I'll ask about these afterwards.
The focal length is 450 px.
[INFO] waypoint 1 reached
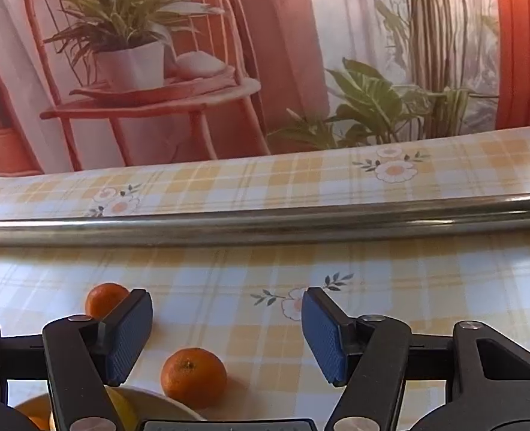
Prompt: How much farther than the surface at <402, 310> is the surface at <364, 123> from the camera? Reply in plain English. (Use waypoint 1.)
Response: The extra depth of the surface at <364, 123> over the surface at <402, 310> is 447 millimeters.

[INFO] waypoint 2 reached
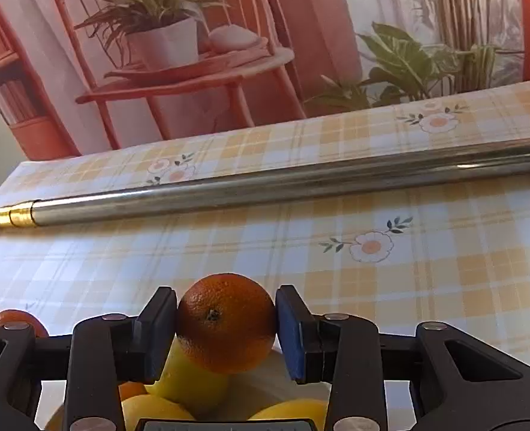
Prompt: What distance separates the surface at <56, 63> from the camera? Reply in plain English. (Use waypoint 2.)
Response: The range from the camera to the surface at <56, 63> is 811 millimeters.

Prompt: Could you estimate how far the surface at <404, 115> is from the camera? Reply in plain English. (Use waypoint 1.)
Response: The scene depth at the surface at <404, 115> is 686 millimeters.

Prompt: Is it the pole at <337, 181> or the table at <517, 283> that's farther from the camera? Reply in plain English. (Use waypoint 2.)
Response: Of the pair the pole at <337, 181> and the table at <517, 283>, the one farther out is the pole.

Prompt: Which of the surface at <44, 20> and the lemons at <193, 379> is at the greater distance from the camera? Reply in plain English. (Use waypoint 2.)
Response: Between the surface at <44, 20> and the lemons at <193, 379>, the one lying at greater depth is the surface at <44, 20>.

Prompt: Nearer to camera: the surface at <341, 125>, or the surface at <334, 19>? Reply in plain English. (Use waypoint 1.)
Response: From the camera's viewpoint, the closer of the surface at <341, 125> and the surface at <334, 19> is the surface at <334, 19>.

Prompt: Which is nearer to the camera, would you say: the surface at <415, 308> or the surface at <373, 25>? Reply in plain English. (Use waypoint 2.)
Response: Out of the surface at <415, 308> and the surface at <373, 25>, closest to the camera is the surface at <415, 308>.

